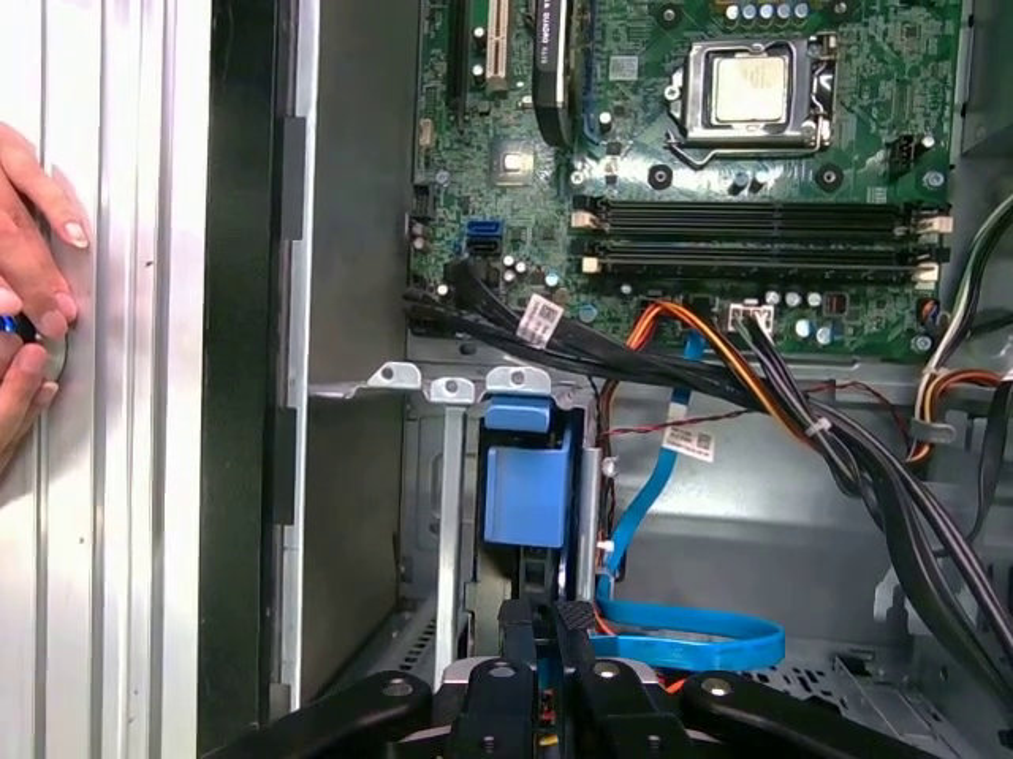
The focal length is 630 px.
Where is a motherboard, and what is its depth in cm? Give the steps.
Position in the image: (730, 158)
Opposite edges: (415, 154), (948, 181)
Size in the image = √((948 - 415)² + (181 - 154)²) = 534 px
True size ≈ 24.6 cm
Depth = focal length · true size / size in the image = 630 · 24.6 / 534 = 29.0 cm
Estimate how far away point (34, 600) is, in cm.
38.8
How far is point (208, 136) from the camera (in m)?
0.164
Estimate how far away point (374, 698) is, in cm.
10.1
